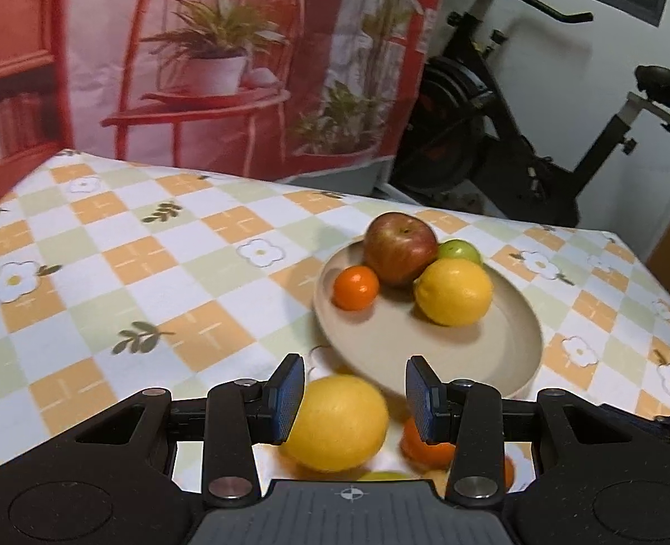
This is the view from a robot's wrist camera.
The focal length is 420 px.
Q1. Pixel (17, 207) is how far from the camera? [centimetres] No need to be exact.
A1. 37 cm

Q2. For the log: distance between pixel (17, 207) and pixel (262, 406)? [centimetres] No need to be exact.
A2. 45 cm

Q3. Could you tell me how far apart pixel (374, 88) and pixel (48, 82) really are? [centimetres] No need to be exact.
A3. 88 cm

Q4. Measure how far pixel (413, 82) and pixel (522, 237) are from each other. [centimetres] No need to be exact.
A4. 90 cm

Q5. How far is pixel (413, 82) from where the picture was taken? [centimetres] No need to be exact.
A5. 122 cm

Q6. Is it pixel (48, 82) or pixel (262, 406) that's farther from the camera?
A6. pixel (48, 82)

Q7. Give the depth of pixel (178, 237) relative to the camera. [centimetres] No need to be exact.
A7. 39 cm

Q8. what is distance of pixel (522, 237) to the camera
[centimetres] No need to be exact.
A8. 51 cm

